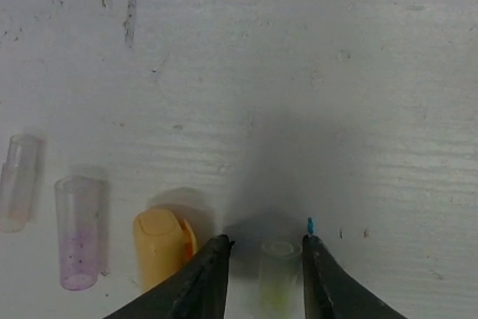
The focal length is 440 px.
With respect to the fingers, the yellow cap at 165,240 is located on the left.
